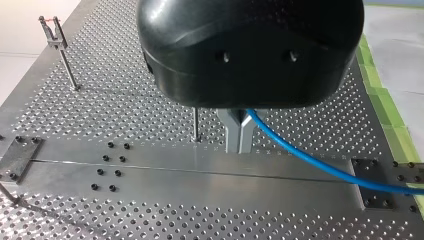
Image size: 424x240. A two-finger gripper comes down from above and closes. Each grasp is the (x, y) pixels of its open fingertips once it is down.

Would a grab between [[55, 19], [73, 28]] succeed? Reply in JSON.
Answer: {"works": false, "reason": "slips"}

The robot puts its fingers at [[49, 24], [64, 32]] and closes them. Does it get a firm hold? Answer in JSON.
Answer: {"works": true}

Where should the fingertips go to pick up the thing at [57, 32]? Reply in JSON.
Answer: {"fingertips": [[36, 32], [66, 25]]}

